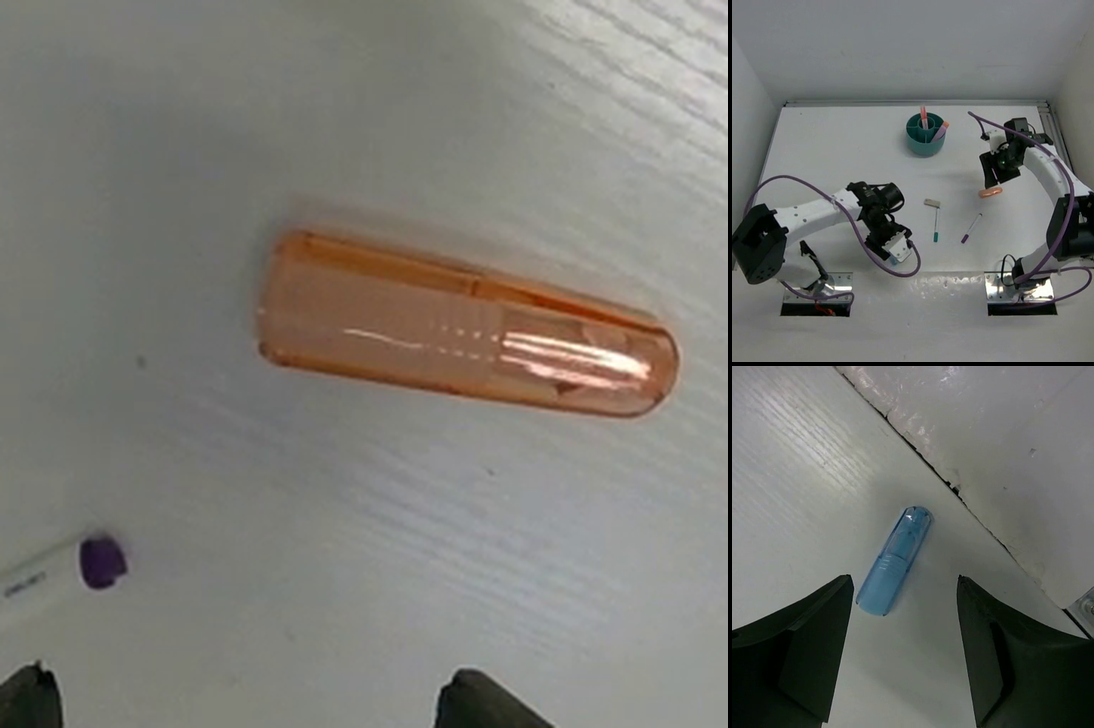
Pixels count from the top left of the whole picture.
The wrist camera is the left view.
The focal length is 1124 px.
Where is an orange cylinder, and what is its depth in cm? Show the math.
Pixel: (467, 322)
Edge pixels: (260, 291), (678, 361)
Size in the image = √((678 - 260)² + (361 - 291)²) = 424 px
Real size ≈ 8.5 cm
Depth = focal length × real size / size in the image = 1124 × 8.5 / 424 = 22.5 cm
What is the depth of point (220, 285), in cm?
23.5
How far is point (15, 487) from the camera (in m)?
0.26
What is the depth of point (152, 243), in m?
0.23
